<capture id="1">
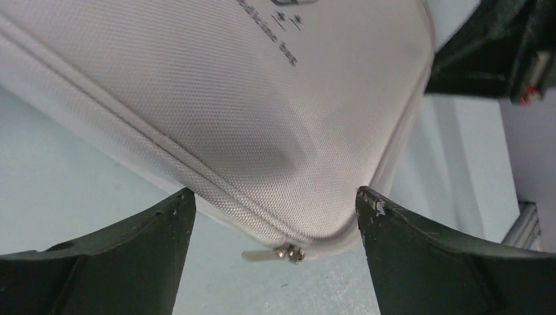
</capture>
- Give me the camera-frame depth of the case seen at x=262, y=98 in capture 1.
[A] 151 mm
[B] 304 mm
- [A]
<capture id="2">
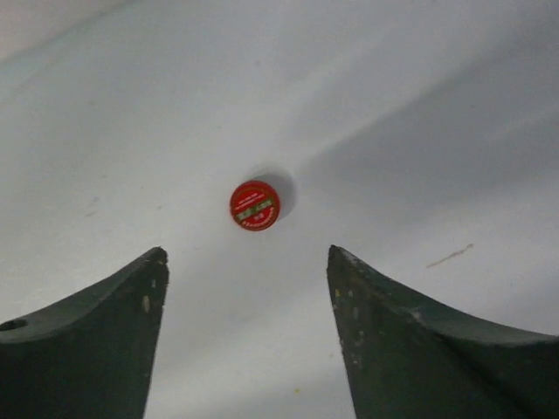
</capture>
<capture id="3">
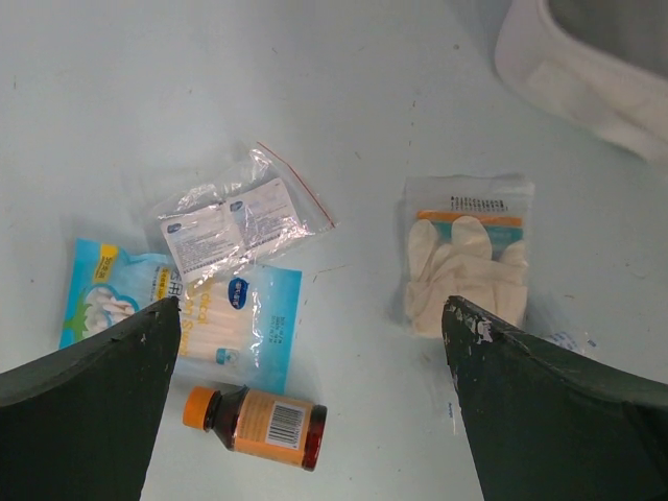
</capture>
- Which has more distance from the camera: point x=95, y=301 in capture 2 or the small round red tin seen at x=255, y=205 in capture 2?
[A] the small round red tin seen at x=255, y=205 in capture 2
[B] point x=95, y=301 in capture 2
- [A]
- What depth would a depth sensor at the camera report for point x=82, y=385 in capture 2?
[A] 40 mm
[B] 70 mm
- [B]
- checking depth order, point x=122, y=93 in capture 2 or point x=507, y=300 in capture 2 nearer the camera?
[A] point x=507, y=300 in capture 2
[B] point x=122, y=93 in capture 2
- [B]
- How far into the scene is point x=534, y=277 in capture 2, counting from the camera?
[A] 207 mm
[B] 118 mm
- [A]
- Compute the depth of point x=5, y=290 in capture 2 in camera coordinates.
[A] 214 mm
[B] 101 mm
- [A]
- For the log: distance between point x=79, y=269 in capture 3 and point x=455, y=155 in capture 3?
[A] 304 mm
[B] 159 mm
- [A]
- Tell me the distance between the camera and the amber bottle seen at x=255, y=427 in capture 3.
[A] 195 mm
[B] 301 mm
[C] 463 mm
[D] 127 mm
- [B]
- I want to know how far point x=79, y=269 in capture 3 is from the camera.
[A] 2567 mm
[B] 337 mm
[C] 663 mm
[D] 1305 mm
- [B]
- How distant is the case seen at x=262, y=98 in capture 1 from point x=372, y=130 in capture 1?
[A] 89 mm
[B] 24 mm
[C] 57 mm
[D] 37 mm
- [A]
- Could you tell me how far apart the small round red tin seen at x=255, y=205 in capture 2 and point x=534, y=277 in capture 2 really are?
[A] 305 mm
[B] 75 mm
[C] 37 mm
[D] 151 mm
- [D]
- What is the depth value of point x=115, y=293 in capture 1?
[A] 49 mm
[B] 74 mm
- [B]
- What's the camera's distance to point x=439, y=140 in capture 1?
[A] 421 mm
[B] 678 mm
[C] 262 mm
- [A]
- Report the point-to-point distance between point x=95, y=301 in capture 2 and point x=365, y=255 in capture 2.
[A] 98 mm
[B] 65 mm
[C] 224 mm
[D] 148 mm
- [D]
